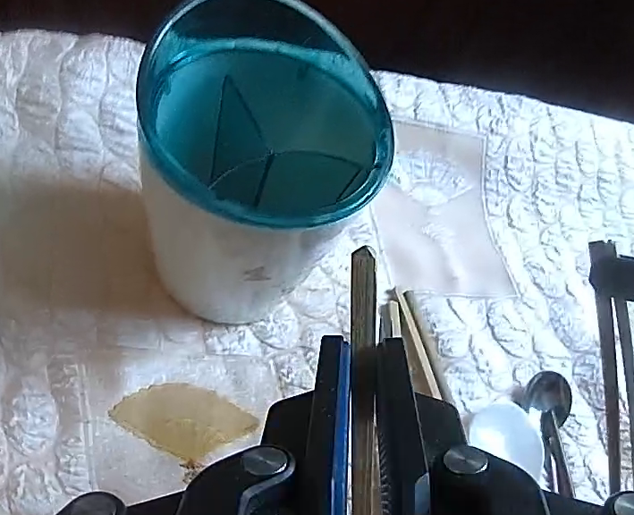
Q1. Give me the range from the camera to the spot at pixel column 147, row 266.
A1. Maybe 0.308 metres.

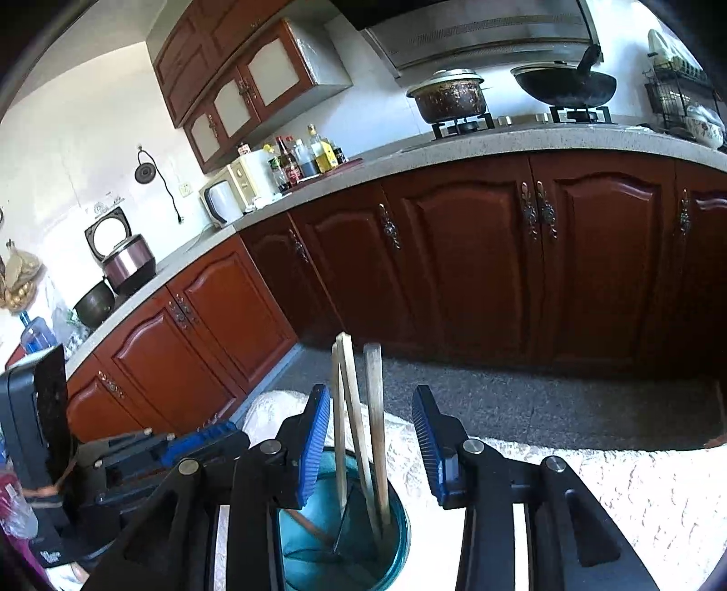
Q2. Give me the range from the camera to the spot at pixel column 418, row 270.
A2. Maybe 0.844 metres.

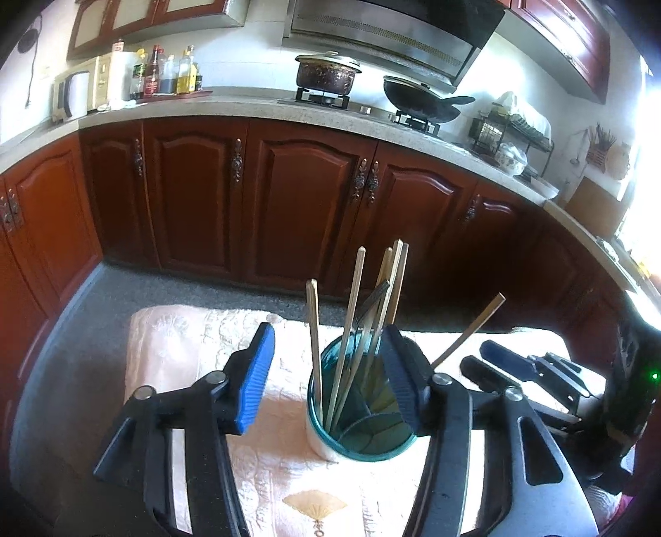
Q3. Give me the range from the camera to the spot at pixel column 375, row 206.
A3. Maybe 0.844 metres.

